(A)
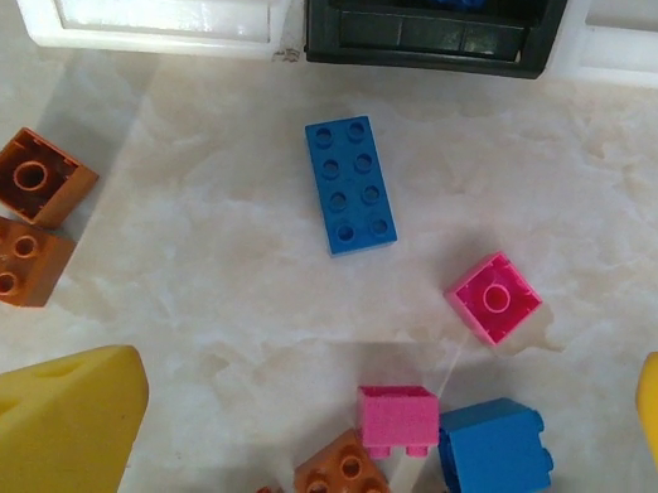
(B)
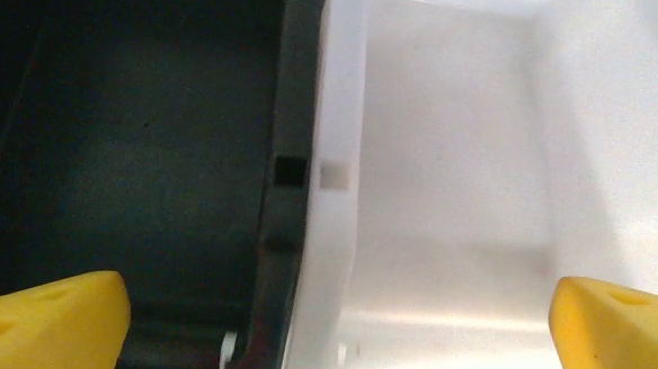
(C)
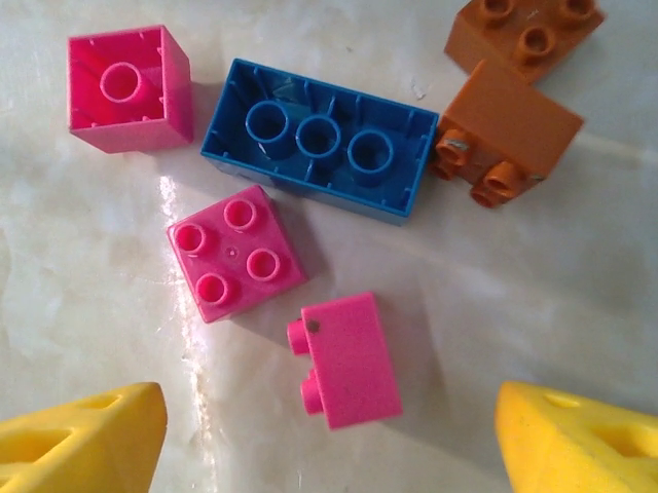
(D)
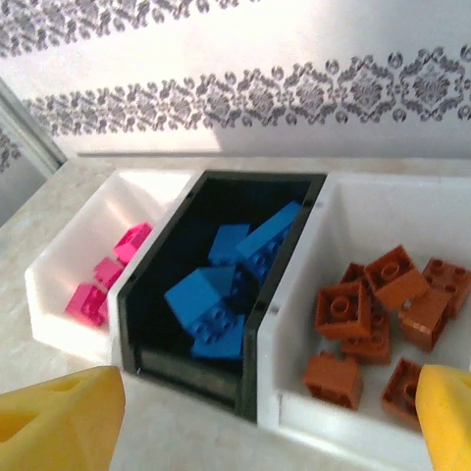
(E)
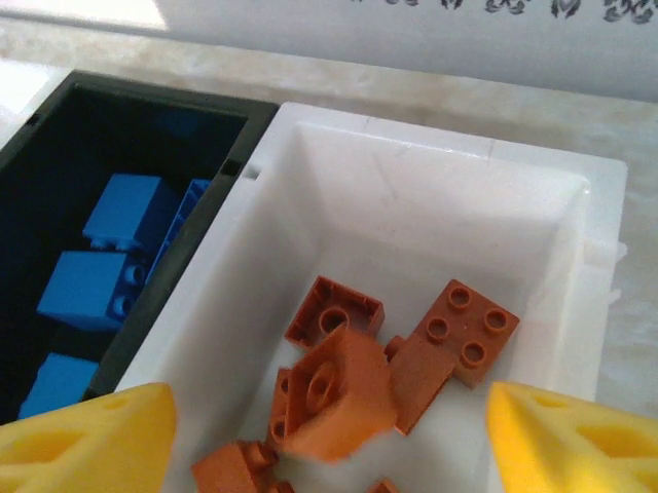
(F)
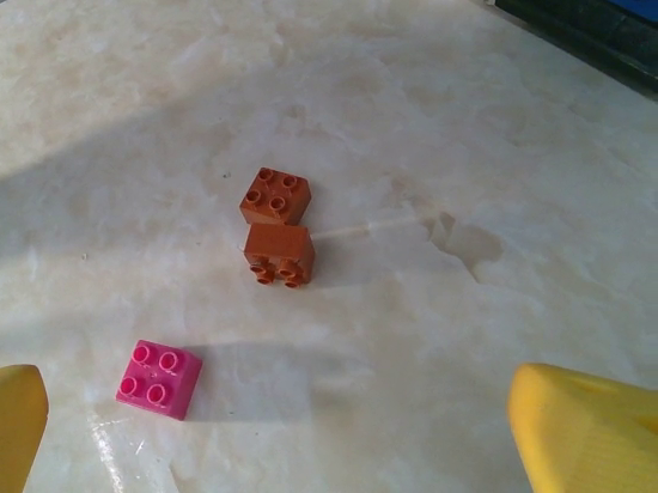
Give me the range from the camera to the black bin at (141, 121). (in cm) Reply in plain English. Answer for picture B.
The camera sees the black bin at (141, 121) at a depth of 17.4 cm.
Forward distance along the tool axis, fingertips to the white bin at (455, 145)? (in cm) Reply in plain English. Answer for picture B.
For the fingertips to be even with the white bin at (455, 145), the arm must advance 10.1 cm.
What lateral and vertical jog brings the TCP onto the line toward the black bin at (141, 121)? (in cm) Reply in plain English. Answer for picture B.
For a straight-on approach to the black bin at (141, 121), shift the end effector 7.8 cm left and 0.1 cm up.
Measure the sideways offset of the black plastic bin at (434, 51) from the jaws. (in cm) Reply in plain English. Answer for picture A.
To be in line with the black plastic bin at (434, 51), the fingertips should slide 2.1 cm right.
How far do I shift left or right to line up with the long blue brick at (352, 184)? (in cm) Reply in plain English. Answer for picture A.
Compared with the fingertips, the long blue brick at (352, 184) sits off to the side by 1.9 cm left.
